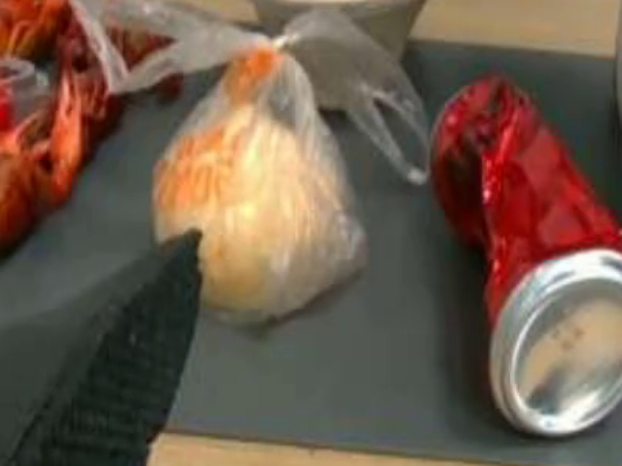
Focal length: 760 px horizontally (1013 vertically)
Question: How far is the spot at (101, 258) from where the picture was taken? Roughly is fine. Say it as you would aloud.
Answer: three hundred fifty-nine millimetres

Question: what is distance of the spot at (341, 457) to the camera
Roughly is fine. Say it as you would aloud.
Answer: two hundred sixty millimetres

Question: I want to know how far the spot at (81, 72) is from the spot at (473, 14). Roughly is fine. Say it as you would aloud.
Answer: three hundred fifty-four millimetres

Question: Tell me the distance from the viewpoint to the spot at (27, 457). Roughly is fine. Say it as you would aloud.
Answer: eighty-four millimetres

